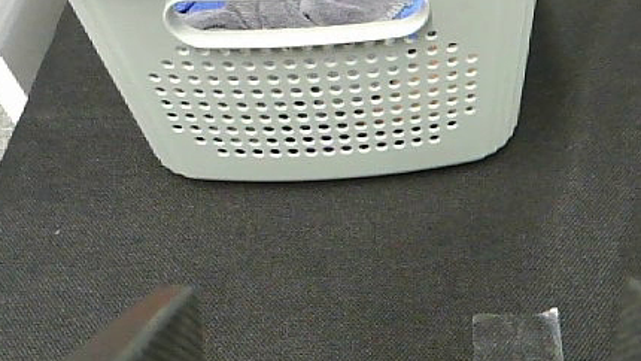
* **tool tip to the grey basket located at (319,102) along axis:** 0.28 m
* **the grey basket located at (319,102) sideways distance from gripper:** left: 0.04 m
